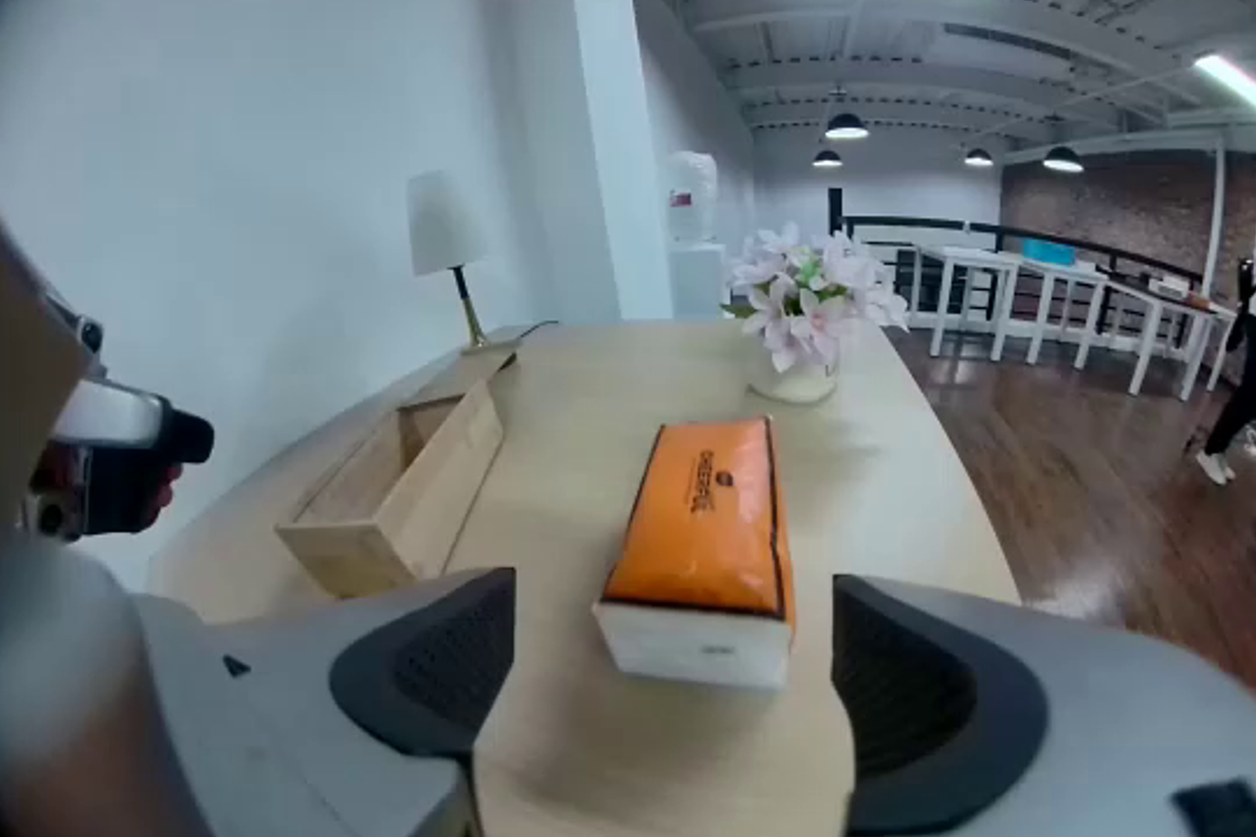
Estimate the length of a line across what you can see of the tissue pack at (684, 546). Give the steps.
Actual size ≈ 7.7 cm
Opposite edges: (622, 542), (787, 554)
Apparent size = √((787 - 622)² + (554 - 542)²) = 165 px
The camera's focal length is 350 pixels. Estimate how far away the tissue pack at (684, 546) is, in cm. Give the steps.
Distance from the camera = focal length × actual size / apparent size = 350 × 7.7 / 165 = 16.3 cm
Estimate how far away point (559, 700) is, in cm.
15.7
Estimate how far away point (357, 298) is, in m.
0.569
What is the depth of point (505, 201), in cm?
92.6
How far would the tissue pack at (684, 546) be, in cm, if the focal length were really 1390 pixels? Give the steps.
Distance from the camera = focal length × actual size / apparent size = 1390 × 7.7 / 165 = 64.9 cm
